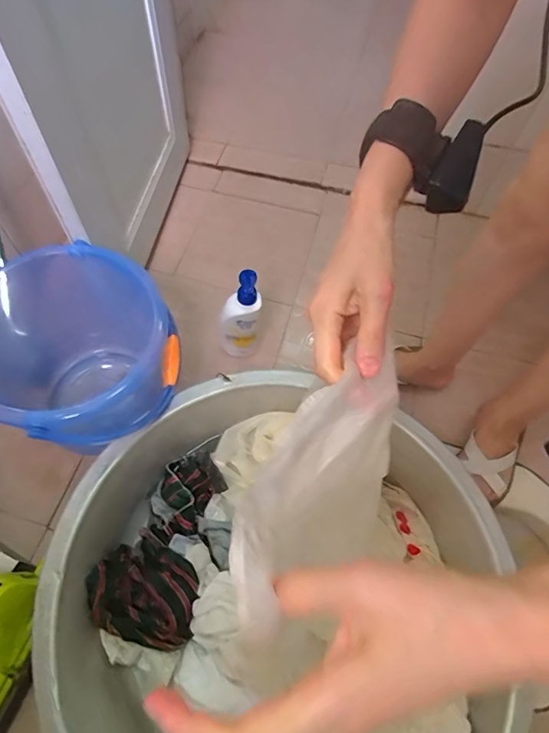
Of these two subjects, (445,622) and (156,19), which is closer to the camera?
(445,622)

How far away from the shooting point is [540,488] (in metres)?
0.88

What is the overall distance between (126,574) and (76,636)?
0.12m

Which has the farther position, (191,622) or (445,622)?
(191,622)

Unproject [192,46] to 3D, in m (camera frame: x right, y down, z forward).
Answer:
(-0.283, -1.087, 1.421)

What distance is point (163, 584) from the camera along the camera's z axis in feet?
2.12

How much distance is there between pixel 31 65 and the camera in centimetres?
57.6

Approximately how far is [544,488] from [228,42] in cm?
168.1

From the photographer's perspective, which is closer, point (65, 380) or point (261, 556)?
point (261, 556)

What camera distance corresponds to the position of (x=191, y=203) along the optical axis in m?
1.14

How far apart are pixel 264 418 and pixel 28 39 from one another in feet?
2.14

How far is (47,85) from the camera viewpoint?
24.85 inches

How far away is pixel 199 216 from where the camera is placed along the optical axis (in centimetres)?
113.0

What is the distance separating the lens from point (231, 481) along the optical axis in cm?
74.1

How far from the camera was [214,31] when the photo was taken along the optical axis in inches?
58.85

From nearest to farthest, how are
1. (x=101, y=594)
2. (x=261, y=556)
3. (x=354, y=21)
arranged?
(x=261, y=556)
(x=101, y=594)
(x=354, y=21)

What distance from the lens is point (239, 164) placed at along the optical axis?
120.9 centimetres

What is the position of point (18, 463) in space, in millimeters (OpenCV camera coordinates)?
(-483, 183, 789)

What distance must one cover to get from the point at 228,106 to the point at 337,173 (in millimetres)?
447

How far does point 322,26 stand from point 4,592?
77.55 inches

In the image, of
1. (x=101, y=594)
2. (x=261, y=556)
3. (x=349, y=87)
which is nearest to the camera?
(x=261, y=556)

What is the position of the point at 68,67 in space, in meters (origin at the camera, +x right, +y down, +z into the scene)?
(-0.338, -0.489, 0.673)

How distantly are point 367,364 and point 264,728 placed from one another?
21.6 centimetres
